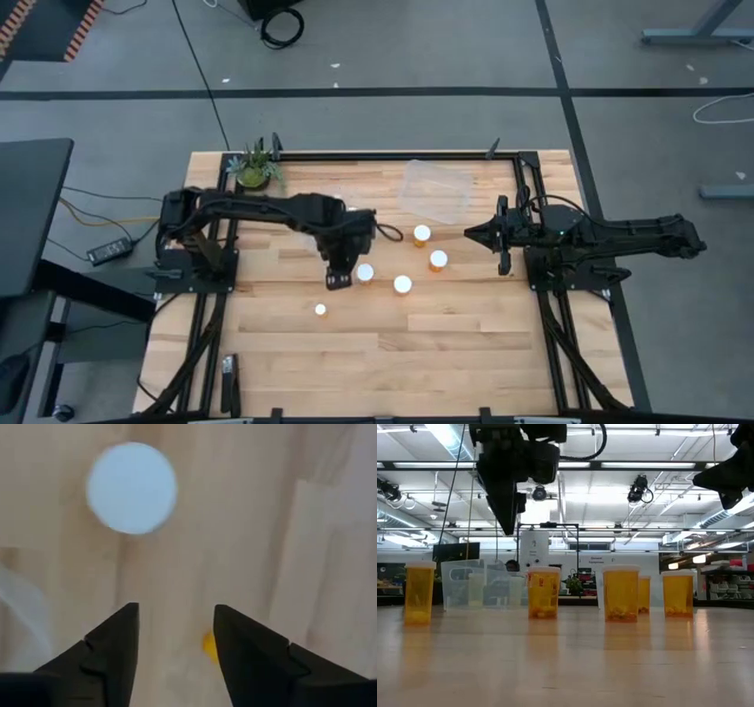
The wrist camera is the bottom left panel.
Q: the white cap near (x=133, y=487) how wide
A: The white cap near (x=133, y=487) is roughly 47 mm across.
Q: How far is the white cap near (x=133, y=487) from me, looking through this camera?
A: From the lens, the white cap near (x=133, y=487) is about 149 mm away.
